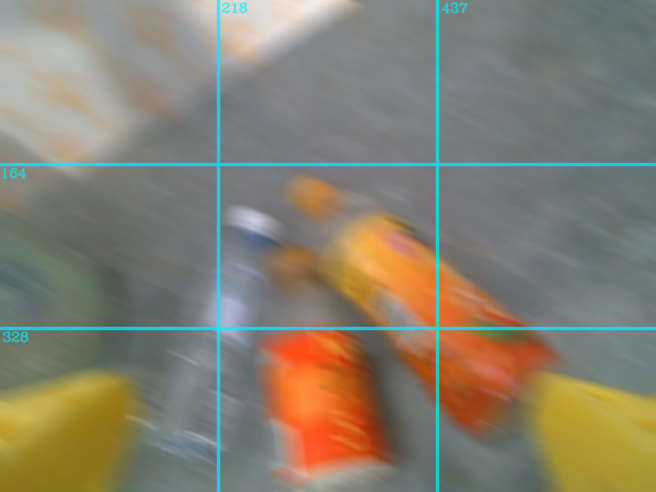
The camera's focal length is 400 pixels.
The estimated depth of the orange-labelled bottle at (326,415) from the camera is 0.208 metres.
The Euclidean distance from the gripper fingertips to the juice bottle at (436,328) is 0.120 metres.
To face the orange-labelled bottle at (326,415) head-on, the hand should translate 0.003 metres left and 0.100 metres down.
